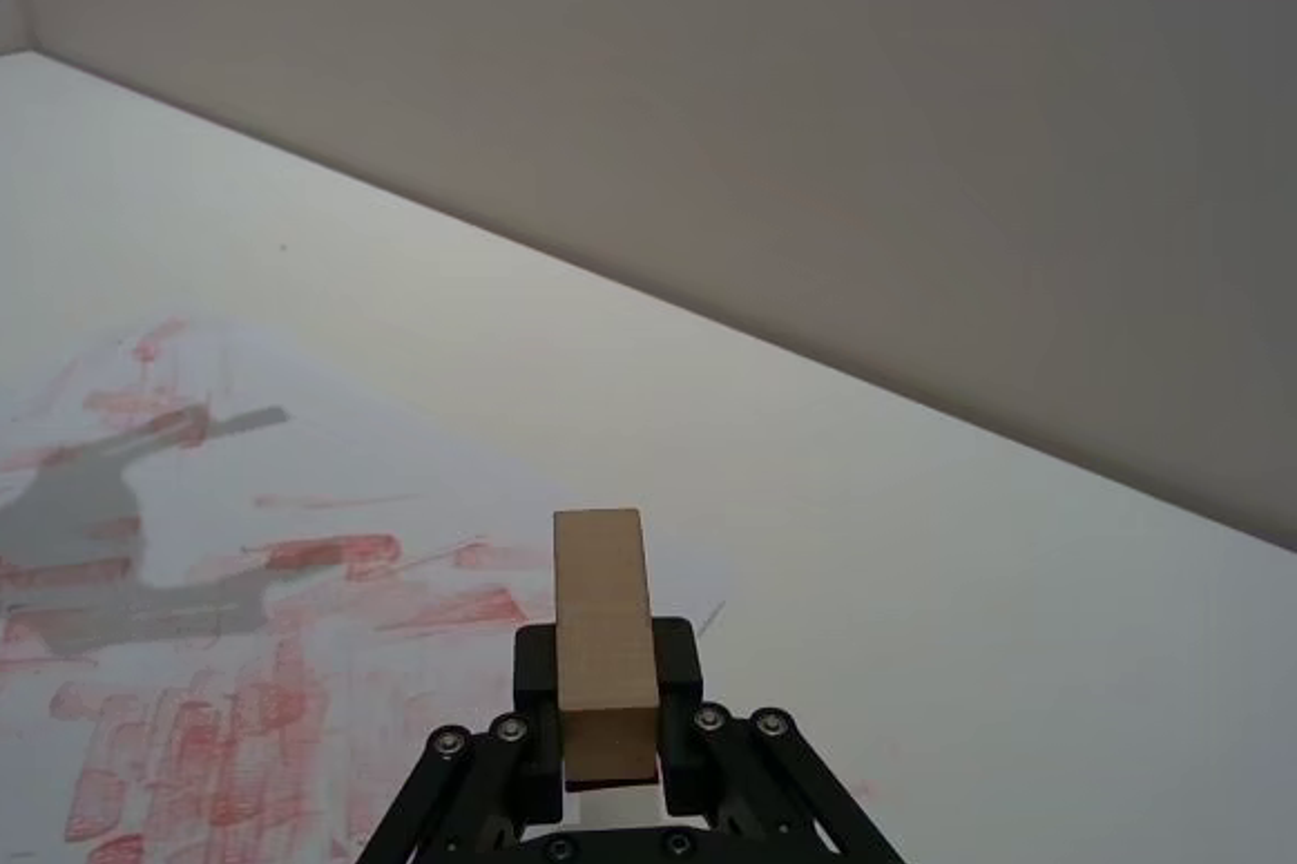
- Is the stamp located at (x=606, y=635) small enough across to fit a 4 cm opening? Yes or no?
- yes
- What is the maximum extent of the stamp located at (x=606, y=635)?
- 5.0 cm
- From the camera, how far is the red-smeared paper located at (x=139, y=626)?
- 25.3 cm
